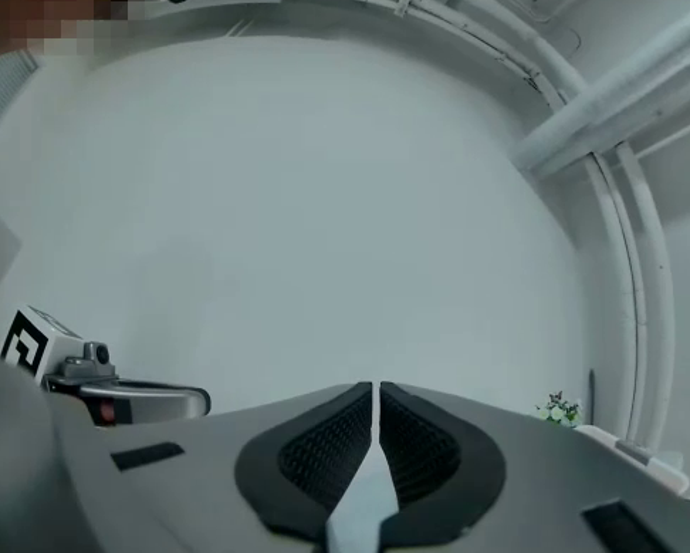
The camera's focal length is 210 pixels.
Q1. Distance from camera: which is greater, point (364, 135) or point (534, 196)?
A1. point (534, 196)

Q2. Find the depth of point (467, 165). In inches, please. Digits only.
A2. 32.3

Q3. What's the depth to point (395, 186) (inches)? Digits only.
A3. 28.6

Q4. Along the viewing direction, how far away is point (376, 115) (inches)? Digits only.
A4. 30.7

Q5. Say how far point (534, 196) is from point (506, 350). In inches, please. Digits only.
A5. 35.1

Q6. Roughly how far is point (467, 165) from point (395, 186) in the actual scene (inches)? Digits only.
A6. 17.0

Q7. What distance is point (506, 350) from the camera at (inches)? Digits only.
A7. 27.0

